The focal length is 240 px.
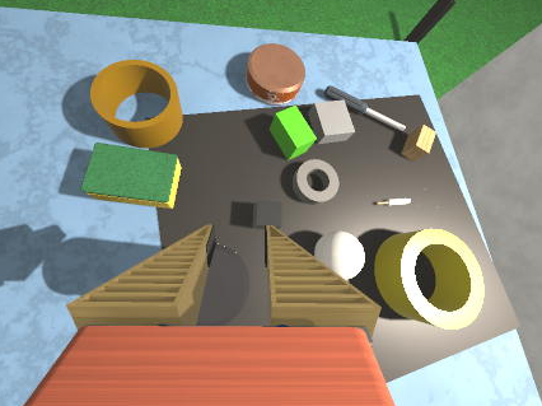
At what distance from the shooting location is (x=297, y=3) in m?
1.48

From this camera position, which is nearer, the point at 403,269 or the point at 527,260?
the point at 403,269

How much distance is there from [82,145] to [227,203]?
0.19 m

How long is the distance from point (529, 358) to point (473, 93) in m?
0.61

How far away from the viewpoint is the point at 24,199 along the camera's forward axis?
0.25 m

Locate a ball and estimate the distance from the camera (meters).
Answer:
(341, 253), 0.264 meters

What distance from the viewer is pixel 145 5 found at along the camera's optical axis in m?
1.22

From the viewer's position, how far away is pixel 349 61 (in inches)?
16.18

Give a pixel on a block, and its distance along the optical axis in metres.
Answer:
[267, 214], 0.281 metres

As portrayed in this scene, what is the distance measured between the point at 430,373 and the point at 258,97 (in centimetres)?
42.5

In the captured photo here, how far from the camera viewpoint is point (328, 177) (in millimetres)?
324

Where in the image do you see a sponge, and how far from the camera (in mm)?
(131, 176), 249 mm

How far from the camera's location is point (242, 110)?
34.0 centimetres

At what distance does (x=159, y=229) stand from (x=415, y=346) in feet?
1.14

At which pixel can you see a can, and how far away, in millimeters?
[224, 288], 154 millimeters

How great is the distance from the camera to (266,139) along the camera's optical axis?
338 mm

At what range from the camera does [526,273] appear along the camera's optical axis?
0.55 m

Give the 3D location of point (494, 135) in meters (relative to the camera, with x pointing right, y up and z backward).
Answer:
(0.514, 0.159, -0.573)

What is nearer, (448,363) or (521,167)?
(448,363)

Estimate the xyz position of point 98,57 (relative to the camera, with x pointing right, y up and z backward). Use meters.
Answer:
(-0.239, 0.201, -0.309)
